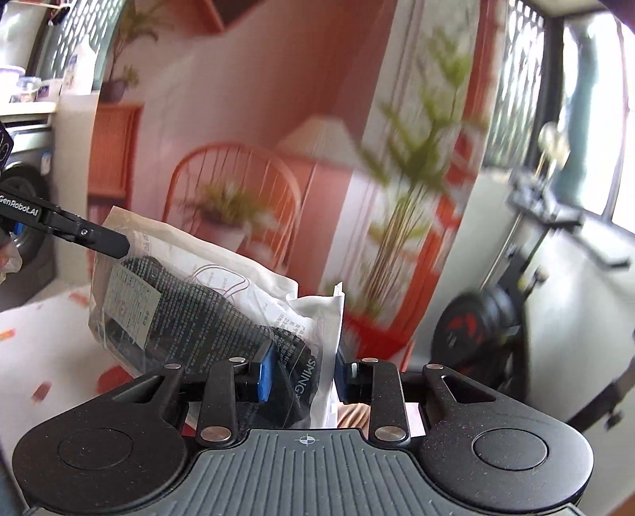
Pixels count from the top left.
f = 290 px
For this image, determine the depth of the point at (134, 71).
It's about 25.2 inches away.
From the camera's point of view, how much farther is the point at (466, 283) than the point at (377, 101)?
By about 22.4 inches.
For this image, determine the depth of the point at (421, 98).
Looks like 27.5 inches.
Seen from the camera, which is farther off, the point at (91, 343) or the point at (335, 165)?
The point at (335, 165) is deeper.
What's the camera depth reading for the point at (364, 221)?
About 33.7 inches from the camera.
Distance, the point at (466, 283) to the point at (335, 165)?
Approximately 36.2 inches.
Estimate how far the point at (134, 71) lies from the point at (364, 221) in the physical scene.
About 34.4 inches, straight-line.
